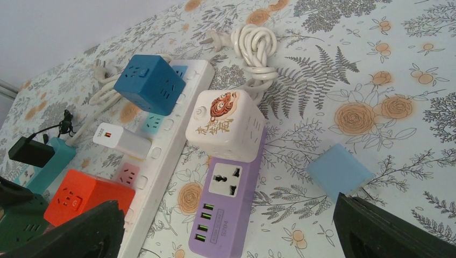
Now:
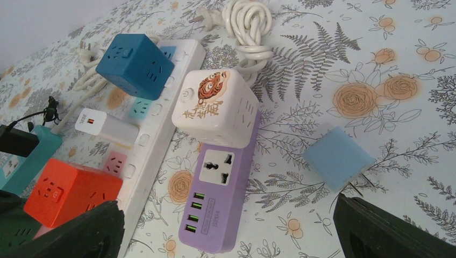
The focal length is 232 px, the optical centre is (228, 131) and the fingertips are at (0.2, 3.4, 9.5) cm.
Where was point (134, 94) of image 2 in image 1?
[148, 109]
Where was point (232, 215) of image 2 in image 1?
[240, 226]
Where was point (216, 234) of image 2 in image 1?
[224, 243]
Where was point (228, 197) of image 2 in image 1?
[236, 208]
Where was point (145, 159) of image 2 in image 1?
[157, 171]
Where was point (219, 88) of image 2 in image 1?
[229, 107]
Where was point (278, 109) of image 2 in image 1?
[283, 126]
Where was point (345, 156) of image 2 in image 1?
[346, 170]
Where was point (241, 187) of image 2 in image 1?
[248, 199]
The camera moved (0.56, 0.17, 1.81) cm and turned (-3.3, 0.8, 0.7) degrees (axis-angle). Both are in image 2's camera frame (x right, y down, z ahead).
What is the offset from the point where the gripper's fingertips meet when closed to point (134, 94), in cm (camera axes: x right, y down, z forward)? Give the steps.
In image 1: (148, 109)
Lens distortion: small
With the camera's turn undone = (148, 109) rotated by (3.3, -0.8, -0.7) degrees = (143, 96)
Parallax in x = 143 - 134 = 9 px, too small to triangulate
Depth ≈ 31.3 cm
Right of the camera = (x - centre x) · depth / focal length = (134 - 228) · 31.3 / 232 = -12.7 cm
Down from the camera = (y - centre y) · depth / focal length = (94 - 131) · 31.3 / 232 = -5.0 cm
Offset = (right, down, depth) - fingertips = (-12.7, -5.0, 31.3) - (0.2, 3.4, 9.5) = (-12.9, -8.4, 21.8) cm
Between the fingers? no
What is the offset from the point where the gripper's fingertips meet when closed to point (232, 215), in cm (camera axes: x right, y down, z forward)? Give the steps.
In image 1: (240, 226)
Lens distortion: small
With the camera's turn undone = (240, 226) rotated by (3.3, -0.8, -0.7) degrees = (238, 211)
Parallax in x = 238 - 232 = 6 px, too small to triangulate
Depth ≈ 22.0 cm
Right of the camera ≈ 0.3 cm
Down from the camera ≈ 8.1 cm
Offset = (right, down, depth) - fingertips = (0.3, 8.1, 22.0) - (0.2, 3.4, 9.5) = (0.1, 4.7, 12.5) cm
Between the fingers? no
